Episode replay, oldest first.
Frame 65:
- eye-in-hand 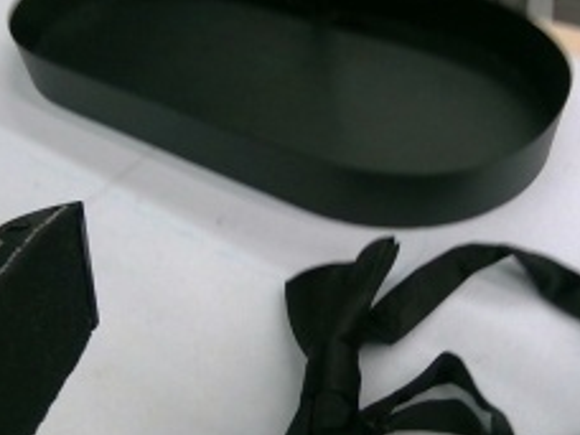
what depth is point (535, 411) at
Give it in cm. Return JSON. {"estimate_cm": 17.0}
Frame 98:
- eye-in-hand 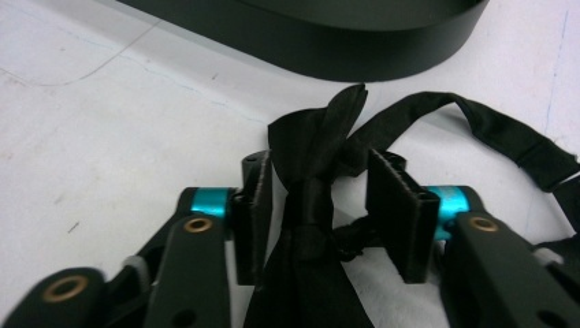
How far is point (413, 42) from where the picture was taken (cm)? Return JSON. {"estimate_cm": 12.8}
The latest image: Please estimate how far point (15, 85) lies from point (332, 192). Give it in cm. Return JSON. {"estimate_cm": 16.5}
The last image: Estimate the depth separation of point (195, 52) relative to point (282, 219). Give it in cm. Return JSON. {"estimate_cm": 6.2}
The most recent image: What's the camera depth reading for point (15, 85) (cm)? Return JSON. {"estimate_cm": 14.8}
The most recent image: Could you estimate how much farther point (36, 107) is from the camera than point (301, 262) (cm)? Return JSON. {"estimate_cm": 6.8}
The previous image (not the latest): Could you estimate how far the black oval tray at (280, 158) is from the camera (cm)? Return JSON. {"estimate_cm": 21.3}
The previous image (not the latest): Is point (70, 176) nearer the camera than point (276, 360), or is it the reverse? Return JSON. {"estimate": "point (276, 360)"}
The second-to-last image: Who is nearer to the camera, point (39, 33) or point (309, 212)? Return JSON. {"estimate": "point (309, 212)"}
